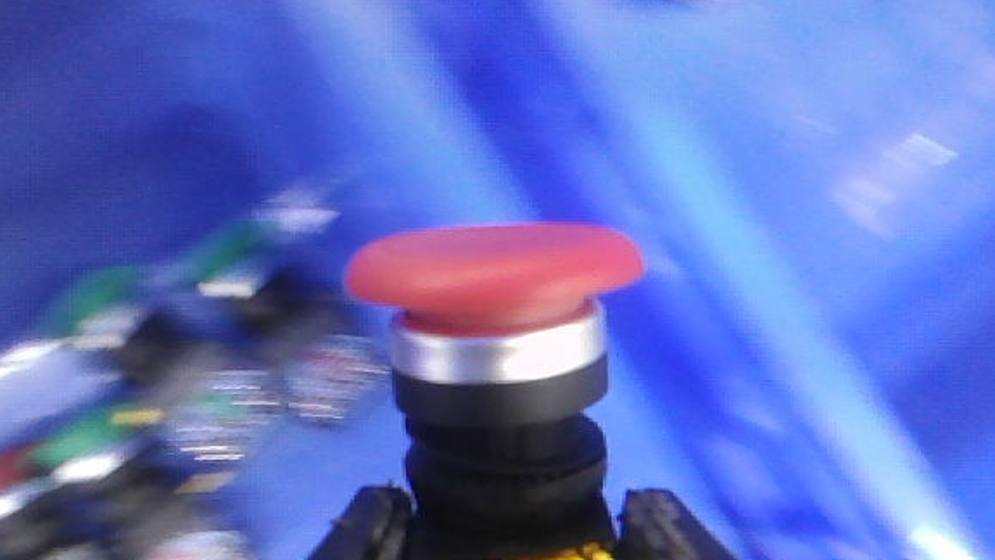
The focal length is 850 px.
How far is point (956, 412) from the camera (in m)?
0.413
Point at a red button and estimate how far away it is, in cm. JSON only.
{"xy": [481, 279], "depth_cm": 10.6}
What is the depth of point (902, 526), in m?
0.214
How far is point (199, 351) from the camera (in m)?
0.289
